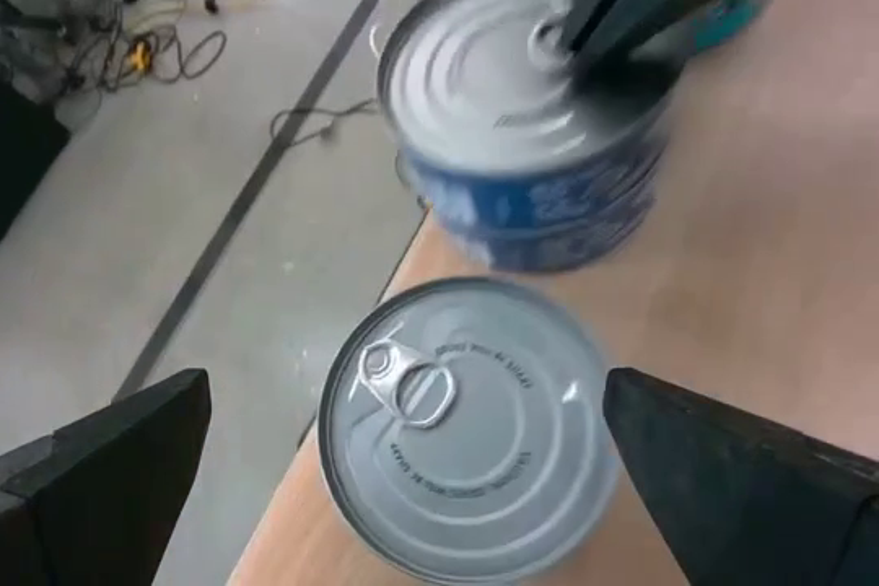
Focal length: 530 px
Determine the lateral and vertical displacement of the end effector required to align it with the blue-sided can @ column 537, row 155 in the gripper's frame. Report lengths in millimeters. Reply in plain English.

That's 35 mm right and 44 mm up.

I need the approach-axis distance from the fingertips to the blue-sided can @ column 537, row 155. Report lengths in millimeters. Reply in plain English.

Still 45 mm.

